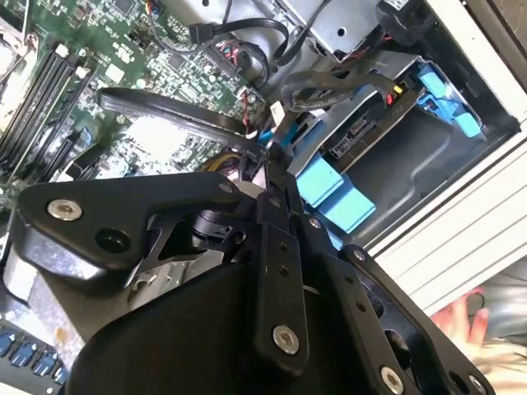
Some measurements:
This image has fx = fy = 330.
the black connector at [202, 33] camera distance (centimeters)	25.8
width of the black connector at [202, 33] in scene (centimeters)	1.9
